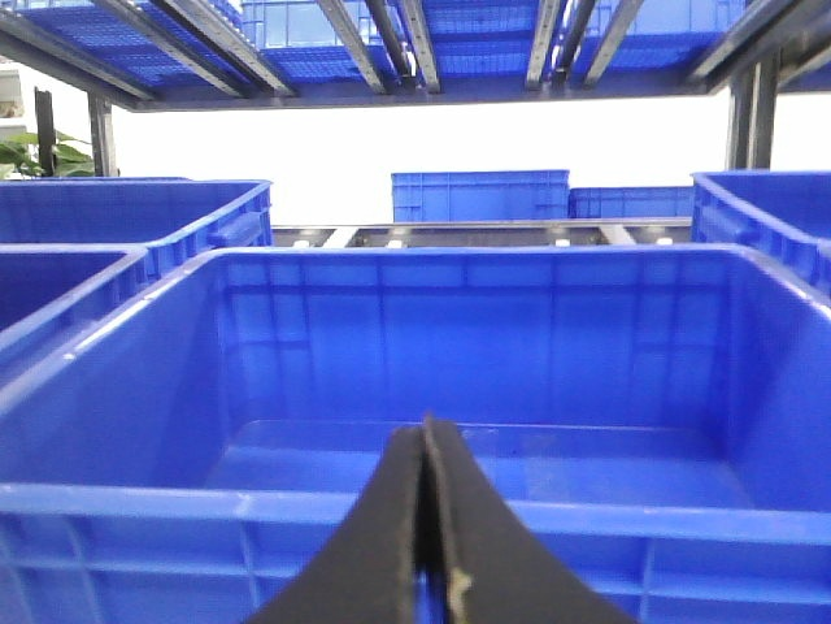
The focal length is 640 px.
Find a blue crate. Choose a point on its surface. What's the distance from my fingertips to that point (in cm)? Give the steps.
Where the fingertips would meet: pixel (428, 472), depth ≈ 11.7 cm
Blue crate: pixel (474, 195), depth ≈ 154.6 cm
Forward = object depth - fingertip depth = 154.6 - 11.7 = 142.9 cm
Right of the fingertips ≈ 14.9 cm
Down from the fingertips ≈ -27.8 cm
Total distance = sqrt(forward^2 + right^2 + down^2) = sqrt(142.9^2 + 14.9^2 + (-27.8)^2) = 146.3 cm
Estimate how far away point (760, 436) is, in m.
0.436
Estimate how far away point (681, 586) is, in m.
0.218
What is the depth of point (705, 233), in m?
0.721
